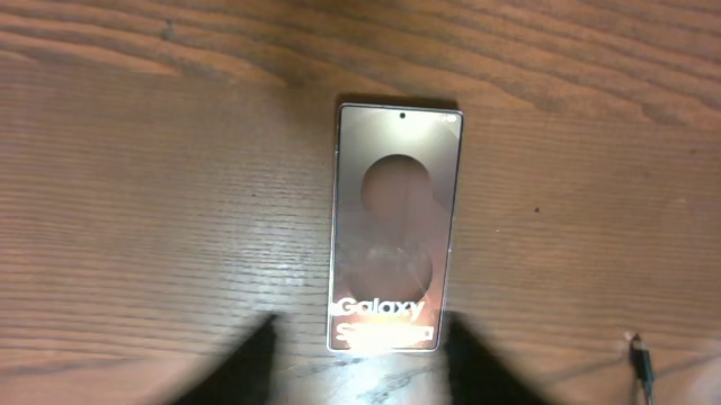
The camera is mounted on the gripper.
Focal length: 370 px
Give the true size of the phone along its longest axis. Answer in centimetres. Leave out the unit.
16.2
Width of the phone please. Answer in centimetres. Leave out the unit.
7.7
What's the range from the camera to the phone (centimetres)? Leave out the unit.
22.4
